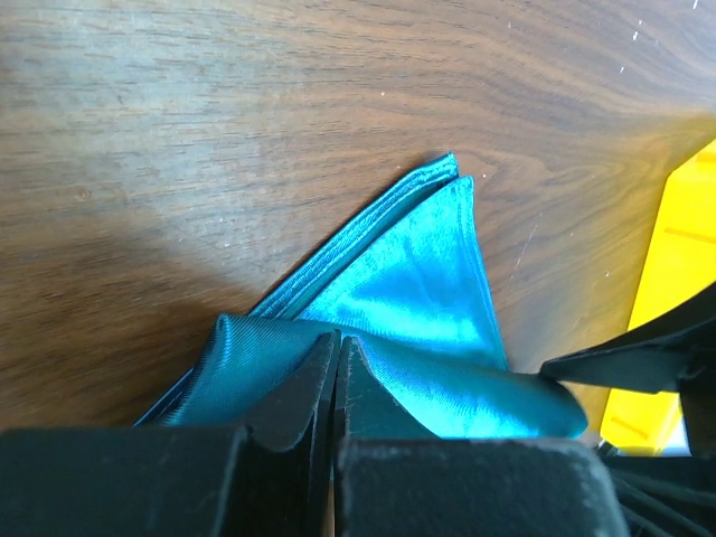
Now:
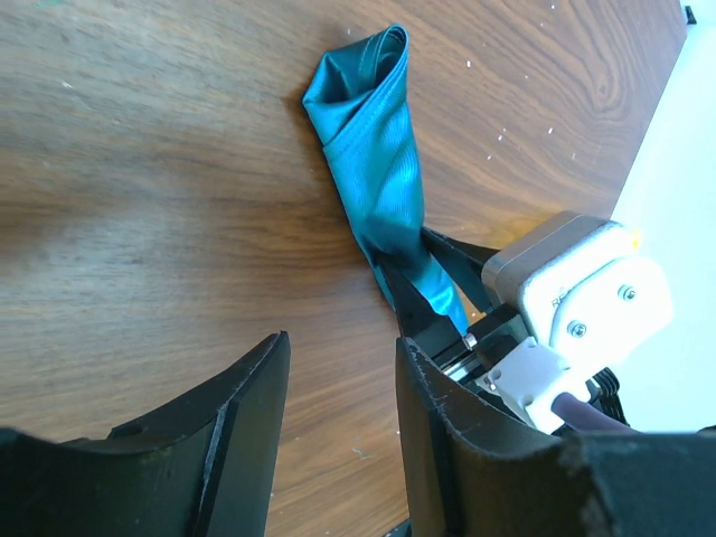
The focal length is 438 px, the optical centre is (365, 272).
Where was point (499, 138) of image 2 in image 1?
[634, 36]
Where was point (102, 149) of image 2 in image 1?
[76, 246]
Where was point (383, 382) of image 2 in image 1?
hidden
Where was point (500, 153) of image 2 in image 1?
[635, 59]
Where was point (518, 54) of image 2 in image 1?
out of view
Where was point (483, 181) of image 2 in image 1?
[615, 106]
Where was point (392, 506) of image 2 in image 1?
hidden
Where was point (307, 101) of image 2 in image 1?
moved
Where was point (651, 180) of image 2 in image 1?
out of view
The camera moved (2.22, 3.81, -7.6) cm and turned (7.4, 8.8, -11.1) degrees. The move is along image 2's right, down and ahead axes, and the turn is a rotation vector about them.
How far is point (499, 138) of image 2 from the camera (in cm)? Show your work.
Match in image 1: (634, 36)
Lens distortion: small
Corrected for the turn = (634, 36) rotated by (-7.4, -8.8, 11.1) degrees = (568, 162)
Disparity in x = 568 − 499 = 69 px
Pixels from centre = 568 − 365 = 203 px
Depth = (focal length × move right − pixels from centre × move ahead) / disparity = (438 × 2.22 − 203 × (-7.6)) / 69 = (972.36 − (-1542.8)) / 69 = 2515.16 / 69 = 36.5 cm
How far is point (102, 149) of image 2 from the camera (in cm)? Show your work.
Match in image 1: (76, 246)
Lens distortion: small
Corrected for the turn = (76, 246) rotated by (-7.4, -8.8, 11.1) degrees = (-22, 234)
Disparity in x = -22 − 102 = -124 px
Pixels from centre = -22 − 365 = -387 px
Depth = (focal length × move right − pixels from centre × move ahead) / disparity = (438 × 2.22 − (-387) × (-7.6)) / (-124) = (972.36 − 2941.2) / (-124) = -1968.84 / (-124) = 15.9 cm
